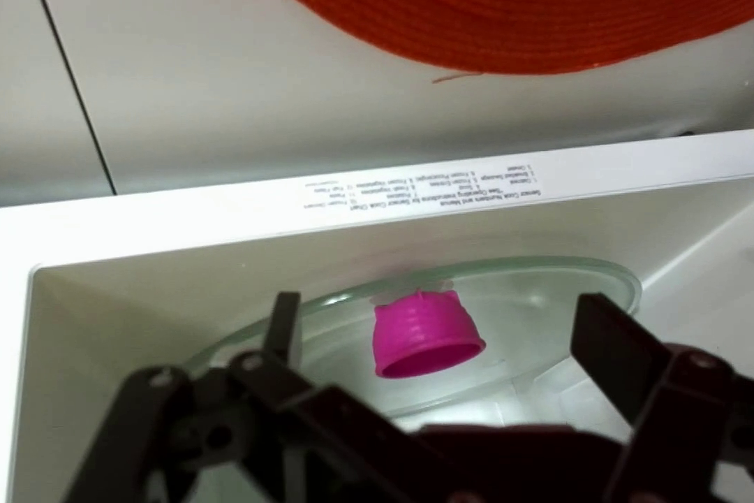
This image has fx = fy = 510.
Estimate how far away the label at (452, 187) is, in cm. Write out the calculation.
Physical span ≈ 12.1 cm
Edges: (303, 194), (540, 184)
Span in the image = √((540 - 303)² + (194 - 184)²) = 237 px
Depth = focal length · physical span / span in the image = 510 · 12.1 / 237 = 26.0 cm
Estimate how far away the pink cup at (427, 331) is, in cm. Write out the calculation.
Physical span ≈ 5.3 cm
Edges: (374, 349), (470, 317)
Span in the image = √((470 - 374)² + (349 - 317)²) = 101 px
Depth = focal length · physical span / span in the image = 510 · 5.3 / 101 = 26.8 cm
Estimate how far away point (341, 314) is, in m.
0.283
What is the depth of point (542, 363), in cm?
52.1
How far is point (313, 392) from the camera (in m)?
0.096
